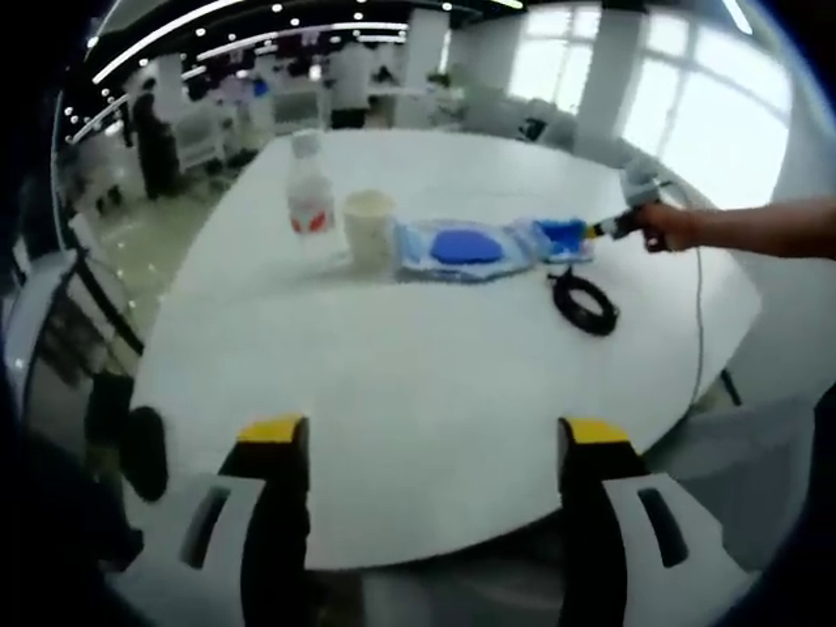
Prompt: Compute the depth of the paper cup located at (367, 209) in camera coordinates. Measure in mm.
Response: 311 millimeters.

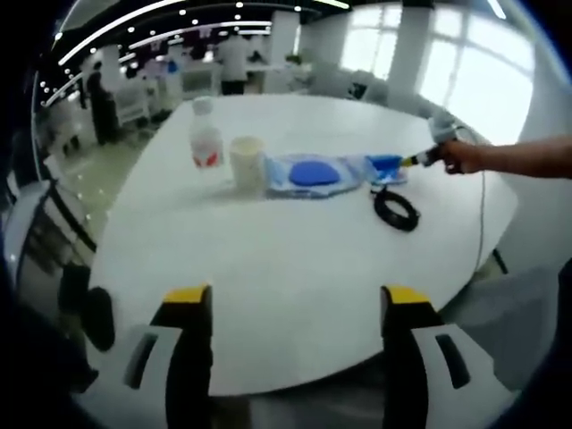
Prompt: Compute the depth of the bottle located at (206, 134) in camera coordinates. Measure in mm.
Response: 255 millimeters.

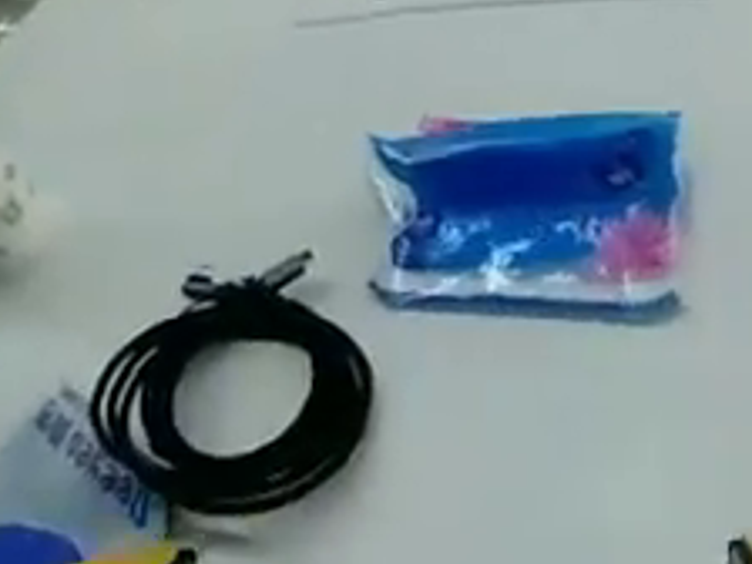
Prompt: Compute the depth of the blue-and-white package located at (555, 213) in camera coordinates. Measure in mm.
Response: 289 millimeters.

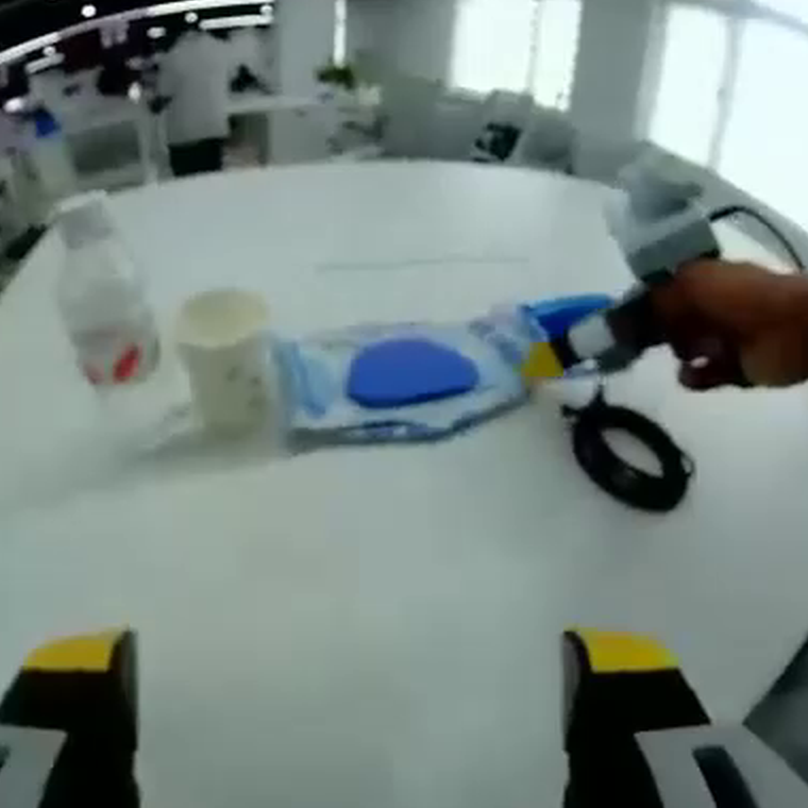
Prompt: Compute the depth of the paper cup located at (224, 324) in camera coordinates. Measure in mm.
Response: 276 millimeters.

